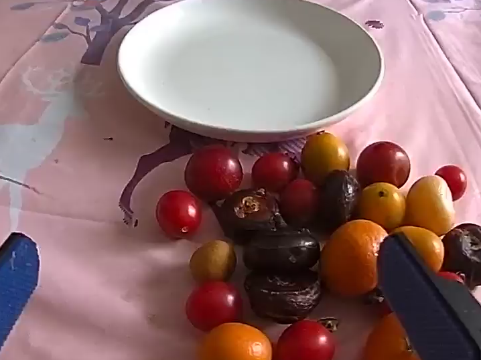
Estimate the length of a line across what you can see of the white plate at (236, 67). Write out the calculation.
Physical span ≈ 24.9 cm
Edges: (118, 66), (382, 66)
Apparent span = 382 - 118 = 264 px
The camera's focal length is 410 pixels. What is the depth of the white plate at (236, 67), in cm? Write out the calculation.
Distance from the camera = focal length * physical span / apparent span = 410 * 24.9 / 264 = 38.7 cm
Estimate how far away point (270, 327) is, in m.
0.21
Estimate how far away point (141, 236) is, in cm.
27.3
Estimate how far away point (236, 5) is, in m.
0.49
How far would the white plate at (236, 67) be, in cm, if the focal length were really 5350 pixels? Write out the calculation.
Distance from the camera = focal length * physical span / apparent span = 5350 * 24.9 / 264 = 504.6 cm
